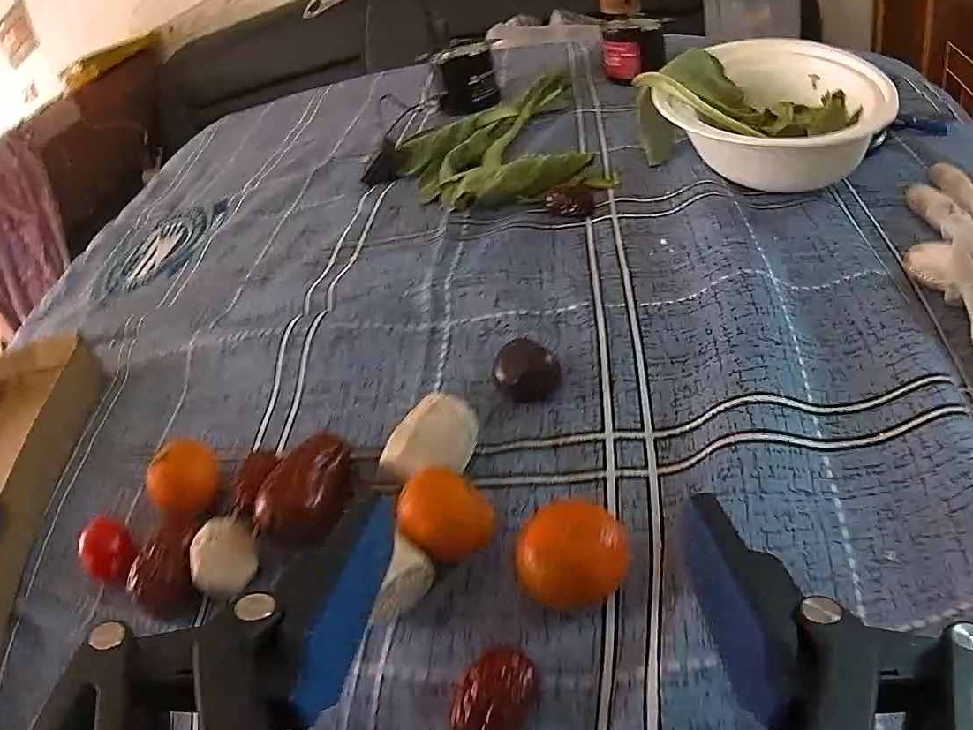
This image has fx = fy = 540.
Prompt: If I'm looking through this camera, how far away is the dark round fruit seen at (527, 369)?
Response: 209 millimetres

Prompt: If I'm looking through this camera, how far away is the white chunk seen at (429, 439)?
Response: 183 millimetres

Prompt: If I'm looking through this camera, how far away is the lone red date seen at (494, 696)?
Response: 127 millimetres

Prompt: If I'm looking through this camera, how far away is the white bowl seen at (771, 163)?
Response: 252 millimetres

Prompt: If I'm looking through this camera, how far away is the larger mandarin seen at (573, 553)?
Response: 145 millimetres

